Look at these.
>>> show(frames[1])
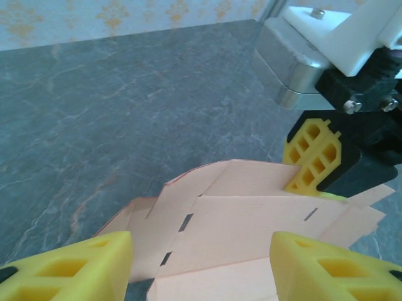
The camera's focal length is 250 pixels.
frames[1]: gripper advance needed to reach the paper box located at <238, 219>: 88 millimeters.
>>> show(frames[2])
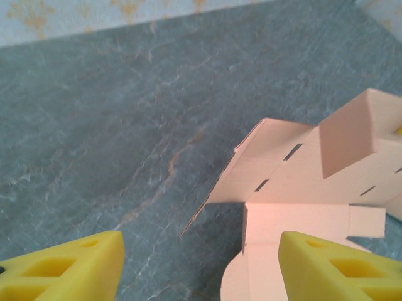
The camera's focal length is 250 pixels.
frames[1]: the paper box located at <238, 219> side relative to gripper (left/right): Right.
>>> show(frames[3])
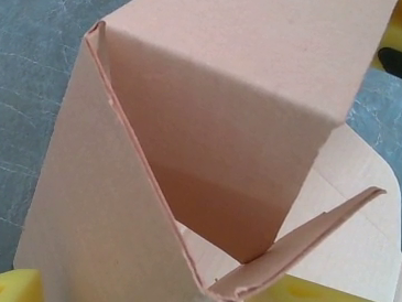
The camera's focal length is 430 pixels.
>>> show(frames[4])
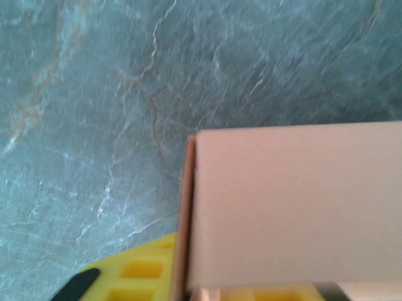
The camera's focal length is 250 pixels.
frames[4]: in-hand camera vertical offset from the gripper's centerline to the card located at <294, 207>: Up 31 millimeters.
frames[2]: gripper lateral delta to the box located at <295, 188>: Right 92 millimeters.
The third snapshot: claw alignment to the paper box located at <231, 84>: Right 13 millimeters; up 51 millimeters.
